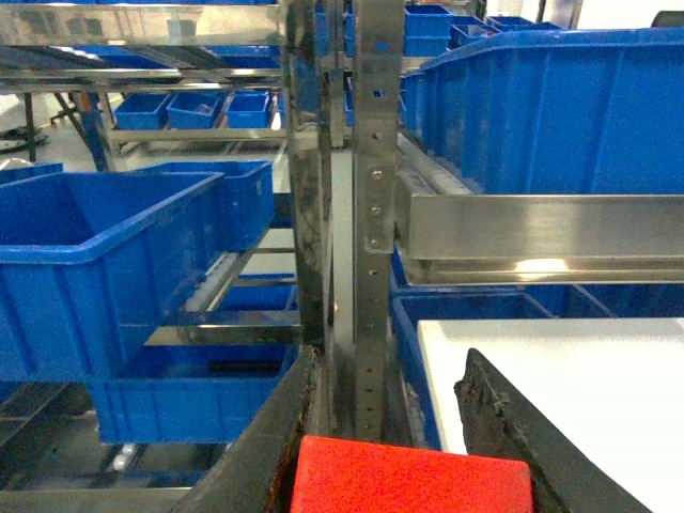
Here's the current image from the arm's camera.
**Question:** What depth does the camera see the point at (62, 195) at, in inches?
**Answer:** Roughly 33.1 inches

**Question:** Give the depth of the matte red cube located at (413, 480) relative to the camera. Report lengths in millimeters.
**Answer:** Roughly 63 millimeters

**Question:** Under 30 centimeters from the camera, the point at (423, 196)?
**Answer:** No

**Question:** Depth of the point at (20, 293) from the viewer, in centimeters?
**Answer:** Roughly 43.7 centimeters

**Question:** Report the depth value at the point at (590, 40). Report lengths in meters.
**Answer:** Roughly 0.381 meters

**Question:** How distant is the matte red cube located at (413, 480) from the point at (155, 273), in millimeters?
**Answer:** Roughly 584 millimeters

